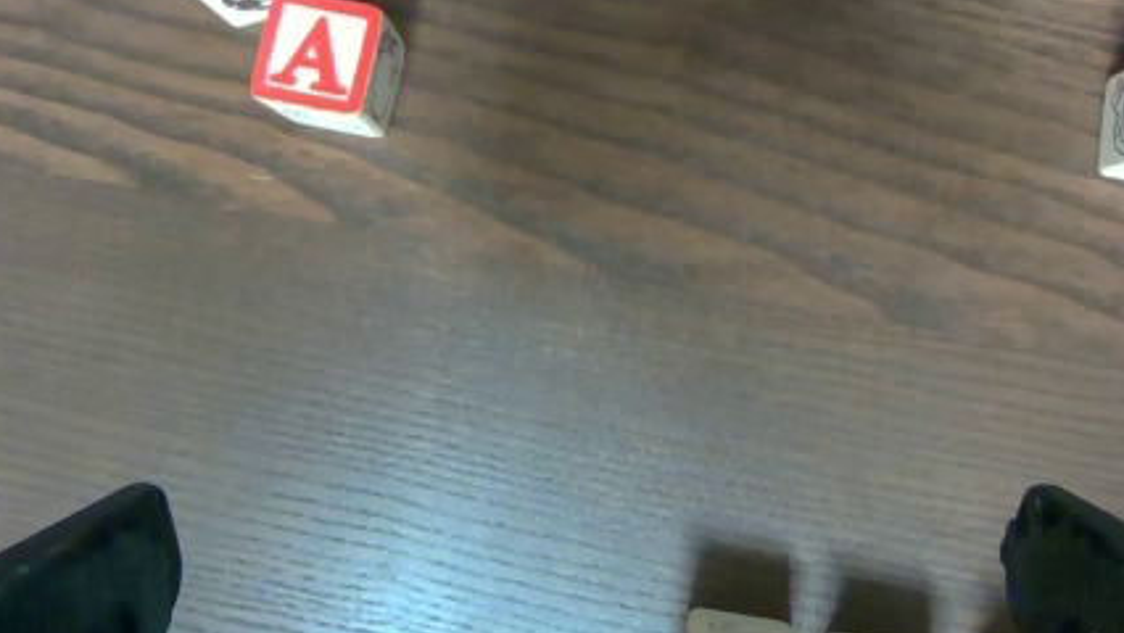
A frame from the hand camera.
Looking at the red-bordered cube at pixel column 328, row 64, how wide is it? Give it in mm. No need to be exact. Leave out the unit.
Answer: 37
